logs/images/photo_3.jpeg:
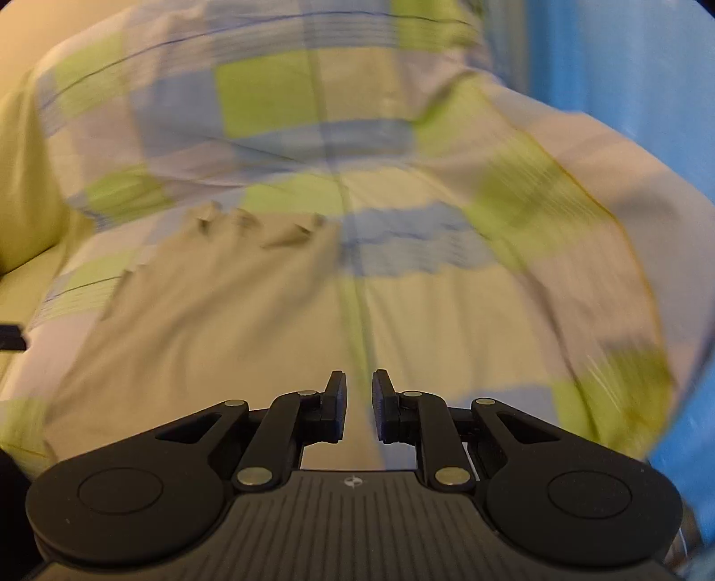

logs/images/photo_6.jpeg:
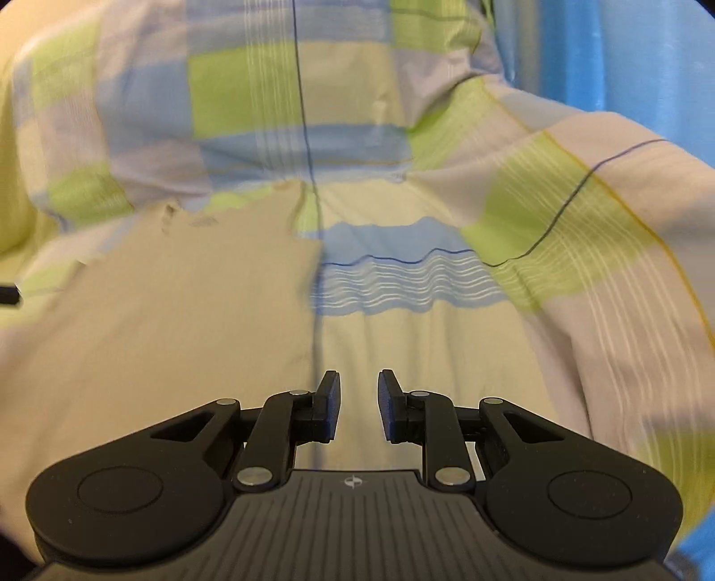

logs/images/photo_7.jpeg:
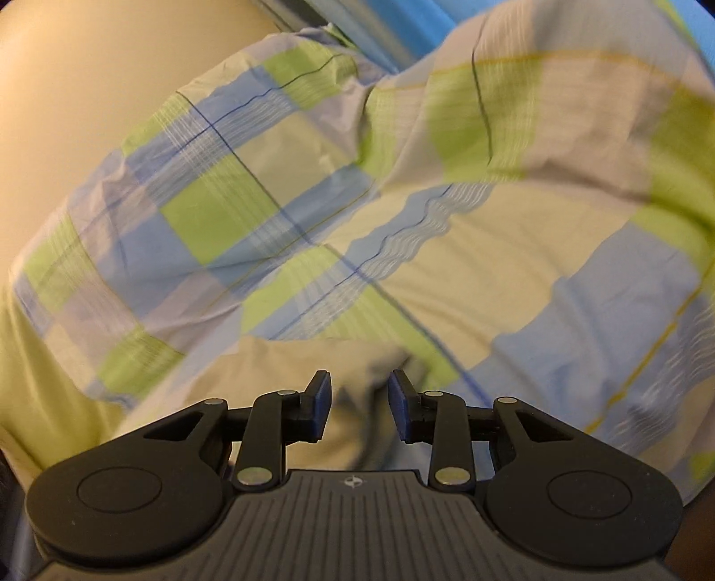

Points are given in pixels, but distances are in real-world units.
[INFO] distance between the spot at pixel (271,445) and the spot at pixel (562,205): 241 mm
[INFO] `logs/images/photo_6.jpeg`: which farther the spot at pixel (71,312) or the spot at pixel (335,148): The spot at pixel (335,148)
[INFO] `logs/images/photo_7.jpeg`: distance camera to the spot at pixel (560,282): 162 mm
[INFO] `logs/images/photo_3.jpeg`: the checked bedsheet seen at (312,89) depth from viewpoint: 482 mm
